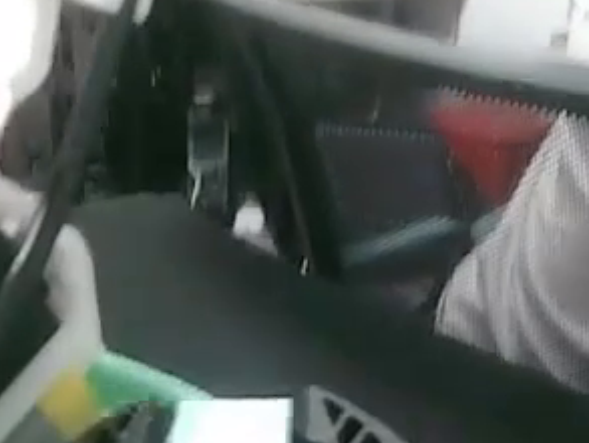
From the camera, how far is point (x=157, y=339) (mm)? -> 514
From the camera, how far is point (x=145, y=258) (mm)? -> 606
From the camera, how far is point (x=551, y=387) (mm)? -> 472
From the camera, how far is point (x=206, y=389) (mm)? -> 467
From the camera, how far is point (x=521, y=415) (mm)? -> 450
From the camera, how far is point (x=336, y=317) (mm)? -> 537
